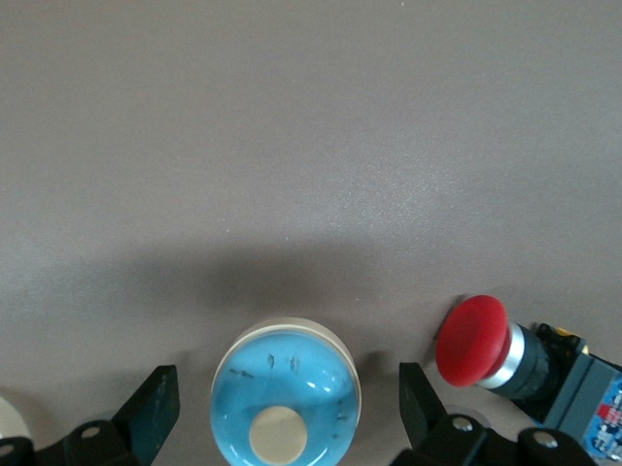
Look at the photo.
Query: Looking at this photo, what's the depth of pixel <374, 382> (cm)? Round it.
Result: approx. 16 cm
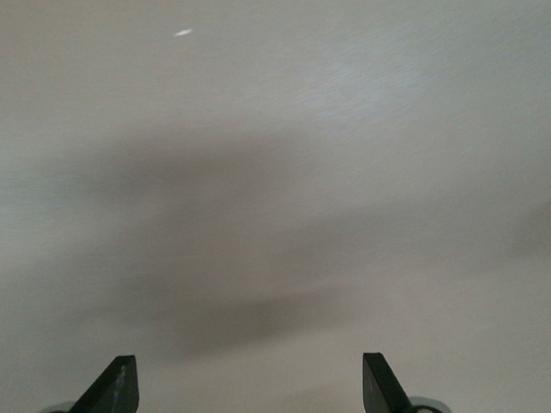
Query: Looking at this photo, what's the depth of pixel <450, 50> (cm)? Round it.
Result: approx. 20 cm
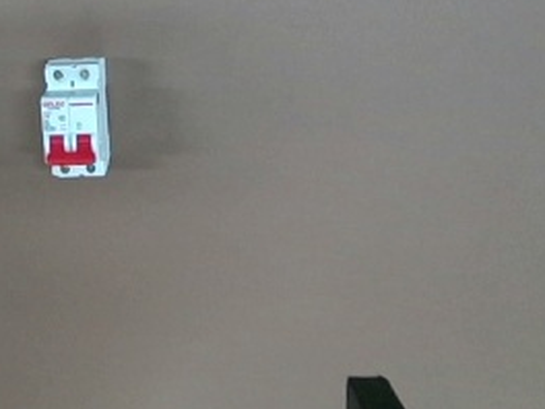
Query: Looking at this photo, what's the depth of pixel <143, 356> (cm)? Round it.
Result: approx. 62 cm
